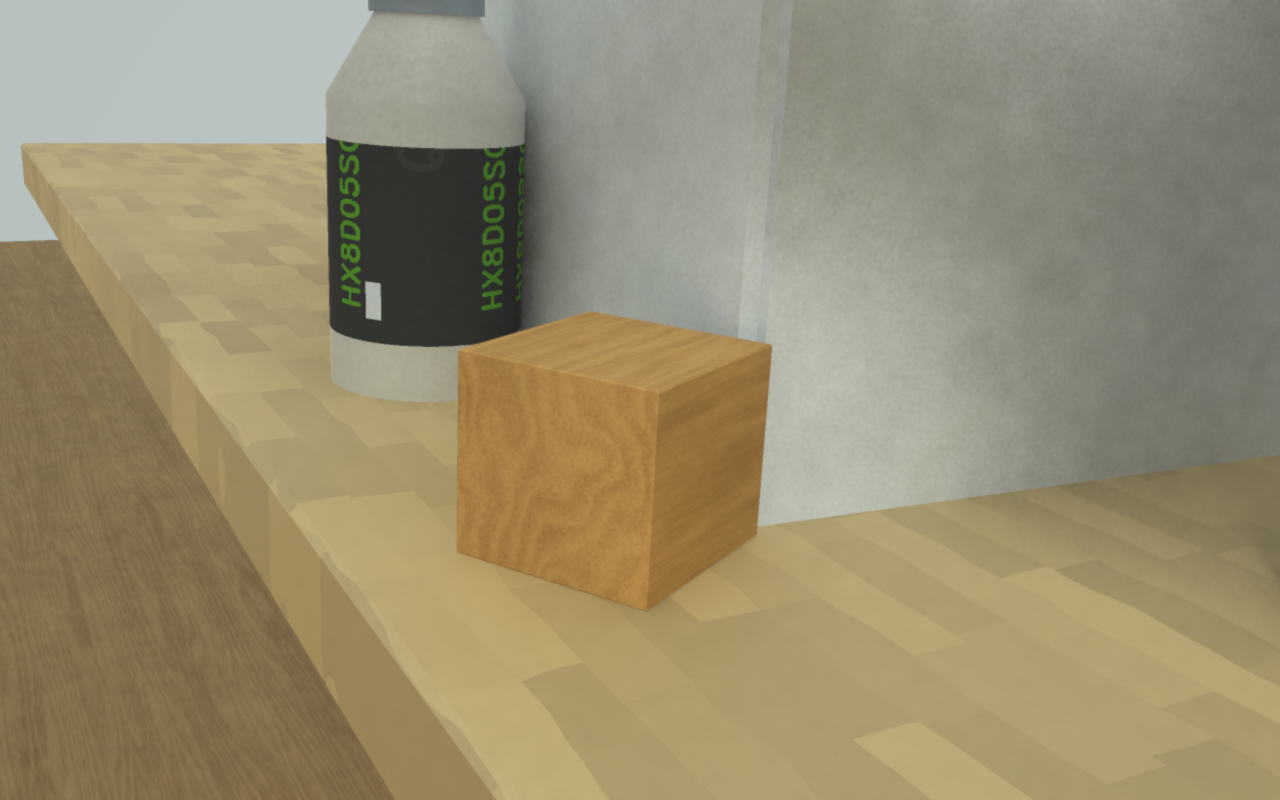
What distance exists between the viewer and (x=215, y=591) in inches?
69.60

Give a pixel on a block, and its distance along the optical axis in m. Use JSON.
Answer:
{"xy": [610, 453], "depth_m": 0.215}

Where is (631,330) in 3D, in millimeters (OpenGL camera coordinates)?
(-2, 14, -248)

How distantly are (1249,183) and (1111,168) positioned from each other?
0.04 meters

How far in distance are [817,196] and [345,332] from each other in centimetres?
14.6

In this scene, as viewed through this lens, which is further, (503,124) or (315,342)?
(315,342)

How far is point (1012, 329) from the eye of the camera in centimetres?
27.4

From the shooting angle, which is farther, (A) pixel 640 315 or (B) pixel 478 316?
(B) pixel 478 316

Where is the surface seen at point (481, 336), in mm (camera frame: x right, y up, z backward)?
(-42, 17, -334)

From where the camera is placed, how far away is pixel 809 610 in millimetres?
223

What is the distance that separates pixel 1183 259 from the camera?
29.1cm

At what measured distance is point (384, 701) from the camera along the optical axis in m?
0.21

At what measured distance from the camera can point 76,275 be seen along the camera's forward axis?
3742mm

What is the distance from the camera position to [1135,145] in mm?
275

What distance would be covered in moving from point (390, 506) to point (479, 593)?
0.05m

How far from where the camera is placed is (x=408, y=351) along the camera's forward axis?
0.33 m

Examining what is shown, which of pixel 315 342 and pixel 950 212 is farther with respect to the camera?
pixel 315 342

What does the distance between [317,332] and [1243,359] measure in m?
0.27
